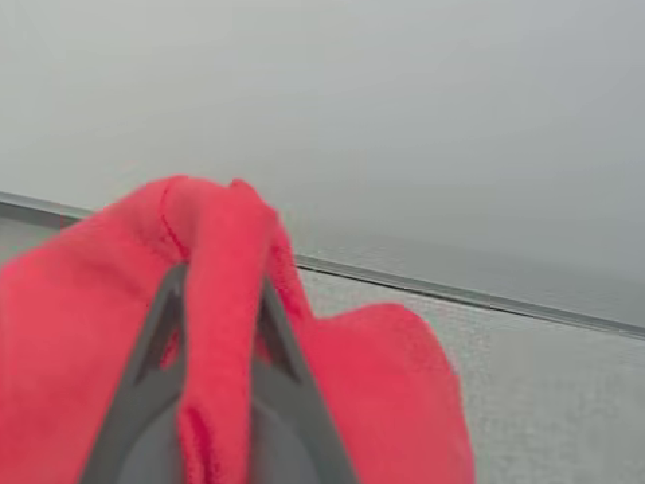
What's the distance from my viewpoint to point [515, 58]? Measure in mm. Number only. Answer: 542
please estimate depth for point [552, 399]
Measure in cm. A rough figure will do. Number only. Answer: 35
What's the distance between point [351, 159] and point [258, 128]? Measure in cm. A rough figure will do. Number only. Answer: 10
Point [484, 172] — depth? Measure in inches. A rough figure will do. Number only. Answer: 25
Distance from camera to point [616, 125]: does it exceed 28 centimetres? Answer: yes
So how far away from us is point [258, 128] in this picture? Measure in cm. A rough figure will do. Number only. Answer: 67
